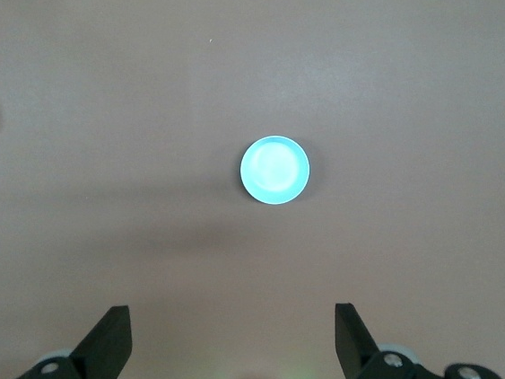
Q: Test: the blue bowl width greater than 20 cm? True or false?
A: false
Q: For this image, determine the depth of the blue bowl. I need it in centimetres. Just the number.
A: 63.2
